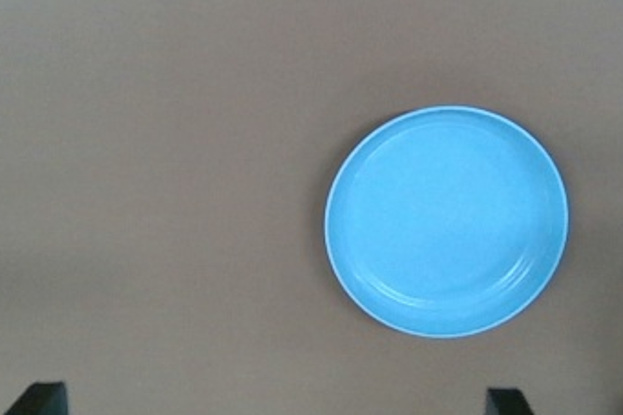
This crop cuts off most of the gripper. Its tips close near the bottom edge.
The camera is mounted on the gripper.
<question>If the hand keeps moving straight where it points, how far until the fingertips are level with the blue plate at pixel (448, 203)?</question>
<answer>42.4 cm</answer>
<question>is the gripper right of the blue plate at pixel (448, 203)
Write 1 for yes and 0 for no.</question>
<answer>0</answer>
